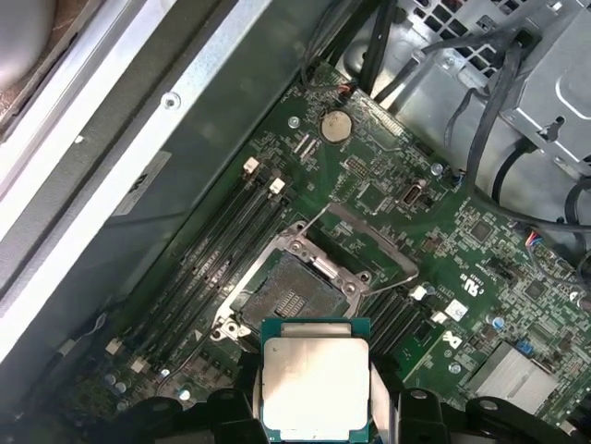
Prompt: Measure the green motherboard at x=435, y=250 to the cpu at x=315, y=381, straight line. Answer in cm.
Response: 14.6 cm

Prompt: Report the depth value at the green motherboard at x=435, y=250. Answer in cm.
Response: 25.3 cm

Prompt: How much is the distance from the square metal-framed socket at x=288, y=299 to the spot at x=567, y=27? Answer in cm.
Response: 20.8 cm

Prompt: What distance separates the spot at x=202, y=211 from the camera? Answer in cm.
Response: 24.8 cm

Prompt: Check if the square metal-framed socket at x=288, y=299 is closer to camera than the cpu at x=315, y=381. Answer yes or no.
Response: no

